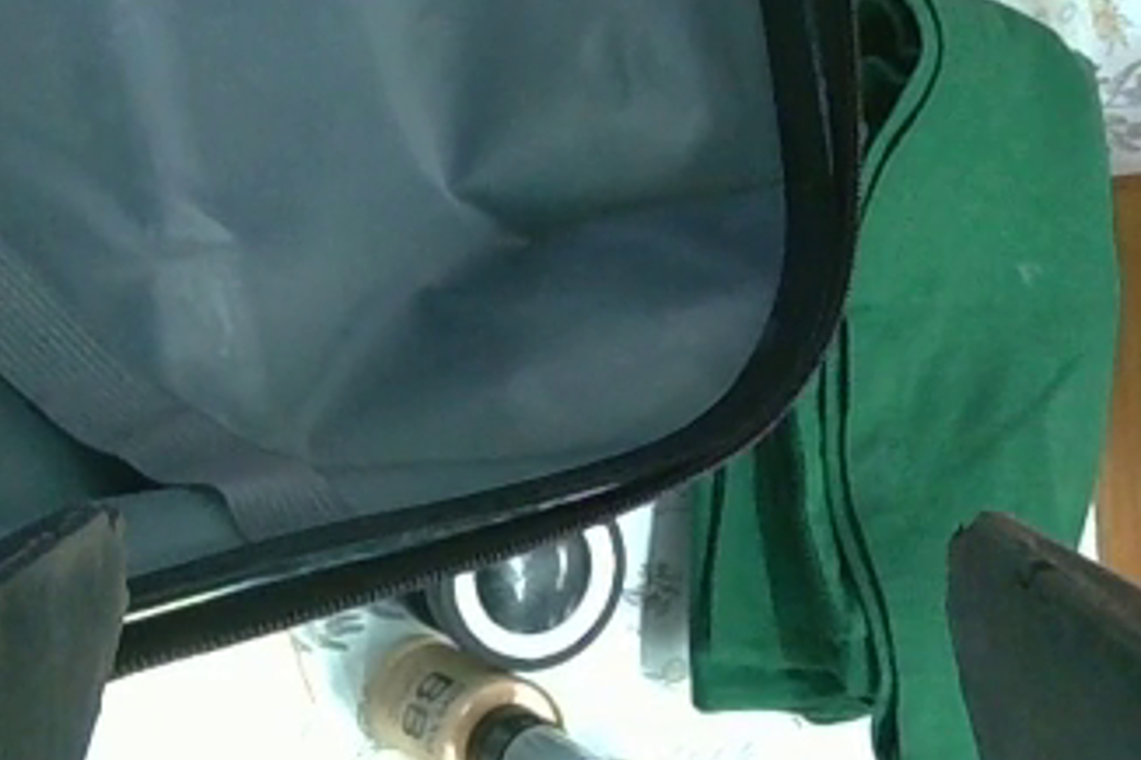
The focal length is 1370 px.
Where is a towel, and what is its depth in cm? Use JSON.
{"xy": [953, 404], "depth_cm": 44.7}
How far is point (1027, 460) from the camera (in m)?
0.45
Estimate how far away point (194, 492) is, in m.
0.28
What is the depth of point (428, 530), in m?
0.27
